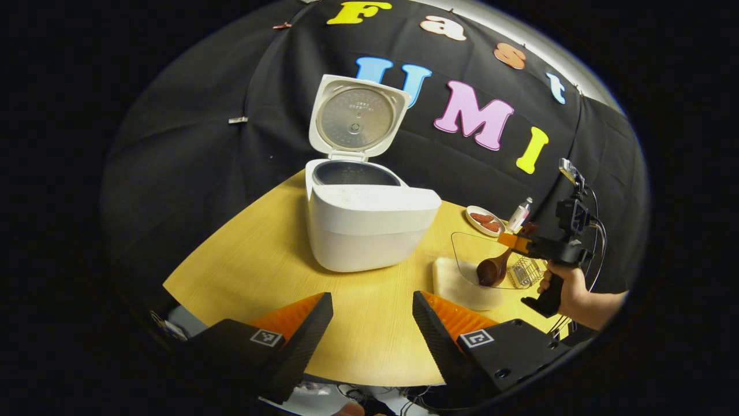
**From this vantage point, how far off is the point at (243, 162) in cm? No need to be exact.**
75

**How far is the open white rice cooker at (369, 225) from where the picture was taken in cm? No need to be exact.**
27

